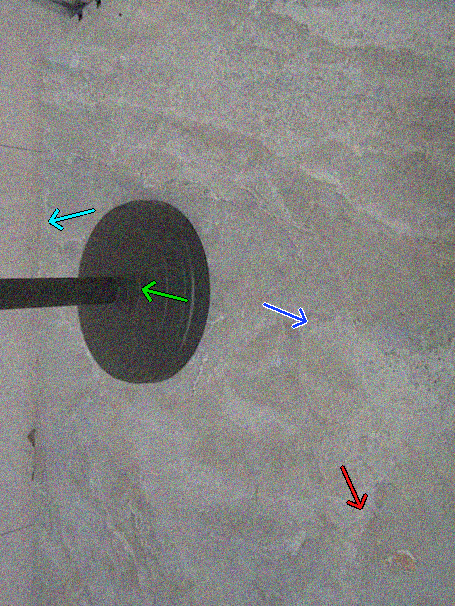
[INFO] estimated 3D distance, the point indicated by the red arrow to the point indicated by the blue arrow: 3 in
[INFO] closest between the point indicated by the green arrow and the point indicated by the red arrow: the point indicated by the red arrow
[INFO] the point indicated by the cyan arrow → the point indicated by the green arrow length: 6 in
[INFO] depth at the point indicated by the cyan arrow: 16 in
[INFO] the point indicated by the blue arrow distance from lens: 9 in
